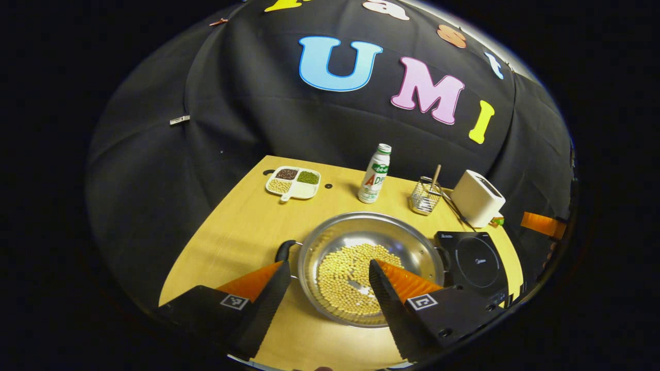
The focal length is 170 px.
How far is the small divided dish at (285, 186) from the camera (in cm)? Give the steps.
Physical size ~ 17.4 cm
Opposite edges: (265, 183), (319, 183)
Apparent size = 319 - 265 = 54 px
Depth = focal length * physical size / apparent size = 170 * 17.4 / 54 = 54.8 cm
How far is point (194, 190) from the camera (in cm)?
67.0
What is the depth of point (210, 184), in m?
0.750
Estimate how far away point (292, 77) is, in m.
0.519
